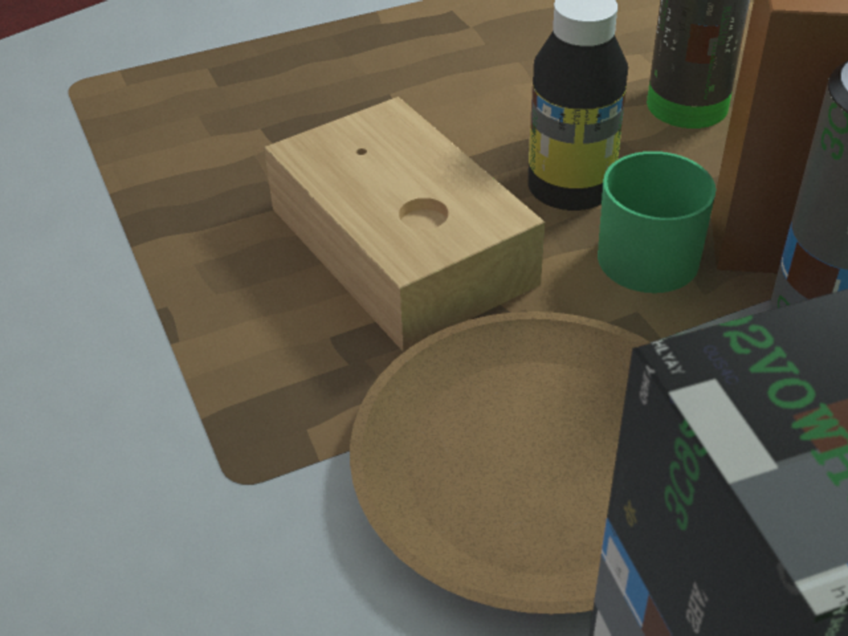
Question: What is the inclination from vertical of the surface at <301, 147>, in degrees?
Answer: 90 degrees

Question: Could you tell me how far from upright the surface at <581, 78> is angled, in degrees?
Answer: 27 degrees

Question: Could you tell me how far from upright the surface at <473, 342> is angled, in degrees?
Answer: 60 degrees

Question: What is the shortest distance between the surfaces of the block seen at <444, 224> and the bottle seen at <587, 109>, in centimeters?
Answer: 3.9 centimetres

